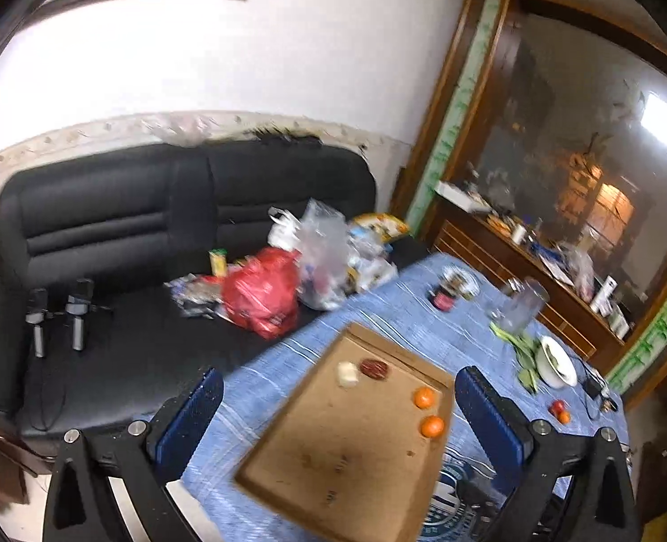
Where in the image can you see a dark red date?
(373, 368)

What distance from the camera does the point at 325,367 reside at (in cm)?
38.2

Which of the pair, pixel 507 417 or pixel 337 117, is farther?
pixel 337 117

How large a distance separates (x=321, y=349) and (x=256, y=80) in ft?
3.856

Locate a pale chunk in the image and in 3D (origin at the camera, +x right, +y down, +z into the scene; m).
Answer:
(347,374), at (0.018, 0.139, 0.353)

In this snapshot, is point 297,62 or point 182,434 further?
point 297,62

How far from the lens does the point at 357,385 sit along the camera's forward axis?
1.214ft

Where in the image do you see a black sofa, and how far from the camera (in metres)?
[117,217], 0.727 metres

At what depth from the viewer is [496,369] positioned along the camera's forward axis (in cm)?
47.4

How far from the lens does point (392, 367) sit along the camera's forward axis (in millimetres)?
418

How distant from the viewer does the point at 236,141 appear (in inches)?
39.80

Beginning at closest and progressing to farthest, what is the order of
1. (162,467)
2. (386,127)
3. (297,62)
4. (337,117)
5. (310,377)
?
(162,467) < (310,377) < (297,62) < (337,117) < (386,127)

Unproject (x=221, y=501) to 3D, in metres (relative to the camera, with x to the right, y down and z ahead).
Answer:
(-0.118, 0.235, 0.191)

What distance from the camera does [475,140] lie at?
1200mm

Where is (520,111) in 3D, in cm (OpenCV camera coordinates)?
(95.2, -84.9, 99.9)

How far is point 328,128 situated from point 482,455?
1466 mm

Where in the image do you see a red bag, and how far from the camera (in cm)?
(260,293), 75.0 cm

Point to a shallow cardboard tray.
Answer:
(341, 477)

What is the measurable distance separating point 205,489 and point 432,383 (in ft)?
1.204

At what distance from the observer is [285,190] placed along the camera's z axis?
1123mm

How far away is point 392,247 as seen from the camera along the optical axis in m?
1.303

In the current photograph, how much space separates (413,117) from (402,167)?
1.206 feet
